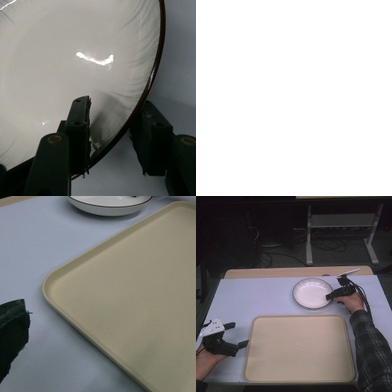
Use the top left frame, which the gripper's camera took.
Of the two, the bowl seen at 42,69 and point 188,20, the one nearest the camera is point 188,20.
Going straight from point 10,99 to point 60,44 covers 0.07 m.
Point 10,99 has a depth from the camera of 0.15 m.
